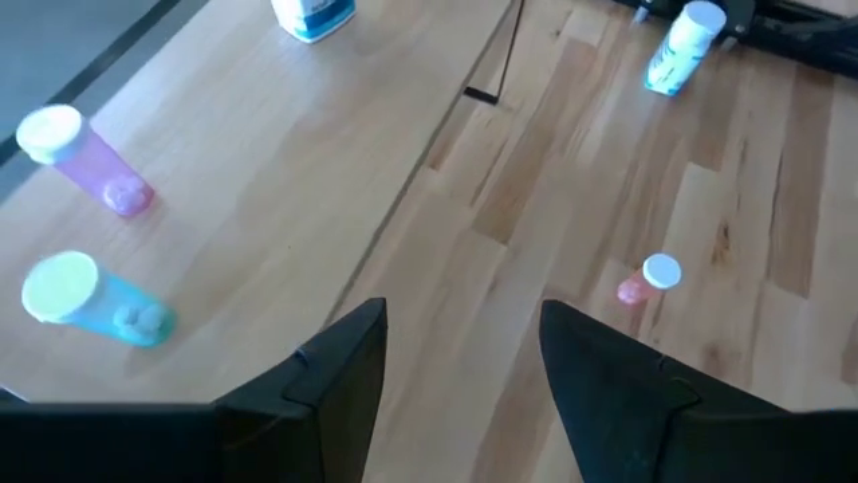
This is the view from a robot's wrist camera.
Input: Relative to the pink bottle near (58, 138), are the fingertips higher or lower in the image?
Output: lower
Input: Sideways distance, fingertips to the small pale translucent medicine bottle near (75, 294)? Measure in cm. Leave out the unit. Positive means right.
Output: -14.1
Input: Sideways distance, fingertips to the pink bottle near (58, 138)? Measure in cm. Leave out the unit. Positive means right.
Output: -17.2
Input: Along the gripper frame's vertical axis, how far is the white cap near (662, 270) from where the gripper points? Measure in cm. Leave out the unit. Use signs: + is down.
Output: 7.5
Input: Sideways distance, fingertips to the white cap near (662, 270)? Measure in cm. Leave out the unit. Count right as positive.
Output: 16.5
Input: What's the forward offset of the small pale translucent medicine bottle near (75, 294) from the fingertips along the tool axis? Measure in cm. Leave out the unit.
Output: 4.5
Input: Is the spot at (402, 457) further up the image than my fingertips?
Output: no
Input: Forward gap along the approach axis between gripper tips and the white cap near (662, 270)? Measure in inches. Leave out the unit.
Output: 8.2
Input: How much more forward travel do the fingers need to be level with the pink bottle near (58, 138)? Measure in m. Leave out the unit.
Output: 0.093
